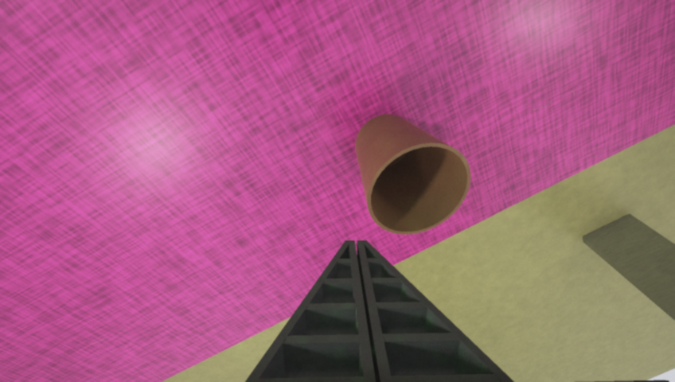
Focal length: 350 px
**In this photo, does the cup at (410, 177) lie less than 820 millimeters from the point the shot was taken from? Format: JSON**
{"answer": true}

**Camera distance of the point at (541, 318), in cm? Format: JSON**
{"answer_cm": 242}

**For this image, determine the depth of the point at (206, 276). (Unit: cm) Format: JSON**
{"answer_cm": 41}

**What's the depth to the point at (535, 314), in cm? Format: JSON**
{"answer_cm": 237}

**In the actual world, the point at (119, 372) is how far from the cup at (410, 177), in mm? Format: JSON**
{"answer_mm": 466}

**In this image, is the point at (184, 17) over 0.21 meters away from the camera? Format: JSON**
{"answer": true}

